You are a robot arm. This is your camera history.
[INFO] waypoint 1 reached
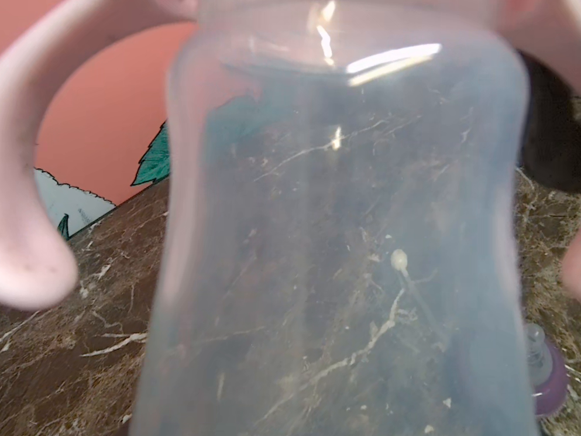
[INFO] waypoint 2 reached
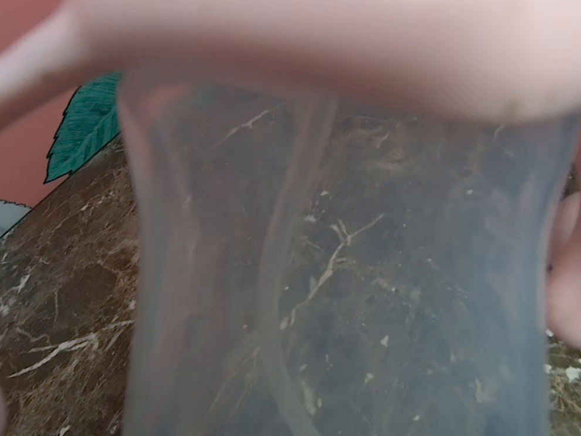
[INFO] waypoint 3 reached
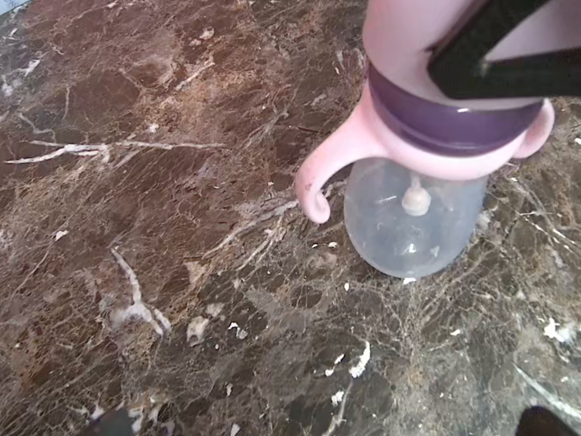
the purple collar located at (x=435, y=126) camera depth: 128 millimeters
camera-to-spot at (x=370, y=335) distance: 240 millimeters
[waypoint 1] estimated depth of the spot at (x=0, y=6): 418 millimeters
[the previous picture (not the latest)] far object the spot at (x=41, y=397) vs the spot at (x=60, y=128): the spot at (x=60, y=128)
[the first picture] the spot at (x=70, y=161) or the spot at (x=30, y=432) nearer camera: the spot at (x=30, y=432)
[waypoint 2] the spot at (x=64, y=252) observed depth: 445 millimeters
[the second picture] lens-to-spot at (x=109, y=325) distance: 372 millimeters
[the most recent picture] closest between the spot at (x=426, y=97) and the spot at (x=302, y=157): the spot at (x=426, y=97)
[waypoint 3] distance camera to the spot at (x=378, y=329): 241 millimeters
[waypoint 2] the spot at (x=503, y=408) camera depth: 163 millimeters
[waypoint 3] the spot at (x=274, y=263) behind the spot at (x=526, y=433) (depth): 175 millimeters
